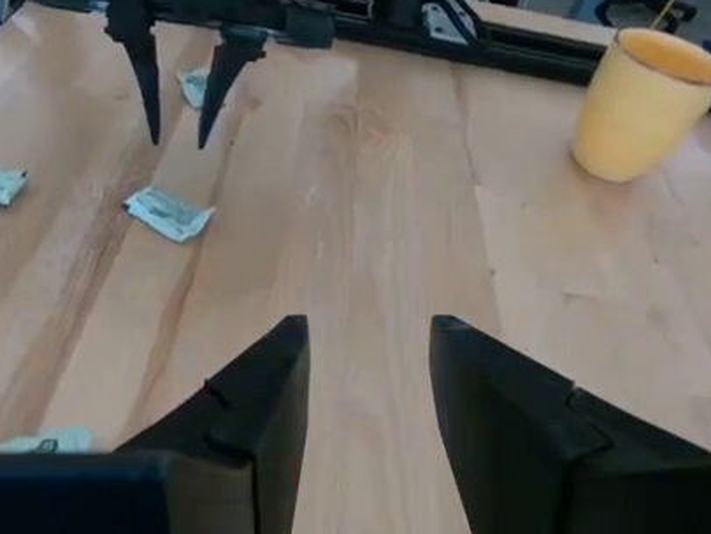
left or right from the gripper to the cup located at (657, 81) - right
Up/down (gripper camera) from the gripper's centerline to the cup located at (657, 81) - up
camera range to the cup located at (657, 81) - 0.409 m
